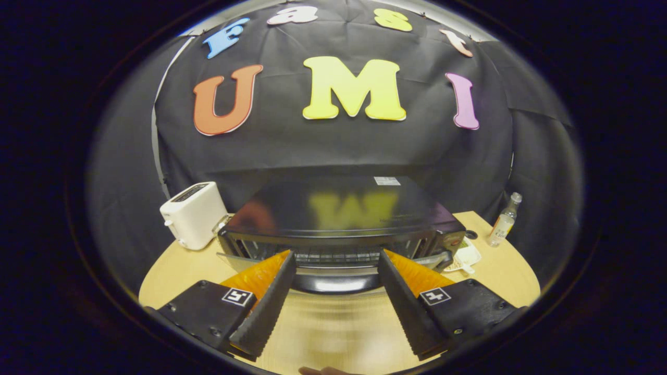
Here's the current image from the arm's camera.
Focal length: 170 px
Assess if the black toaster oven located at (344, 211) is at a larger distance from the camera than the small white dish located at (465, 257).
nope
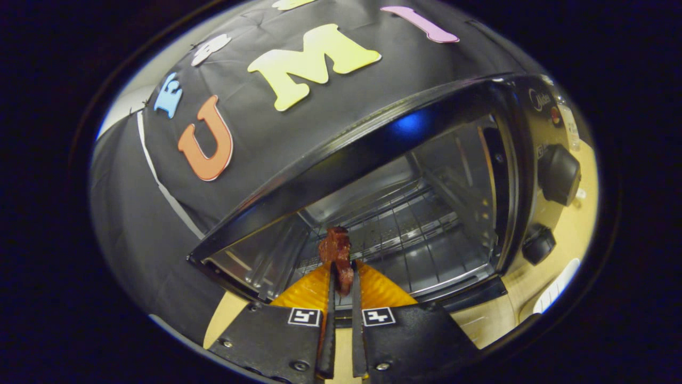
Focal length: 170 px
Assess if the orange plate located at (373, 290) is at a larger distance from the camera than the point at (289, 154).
nope
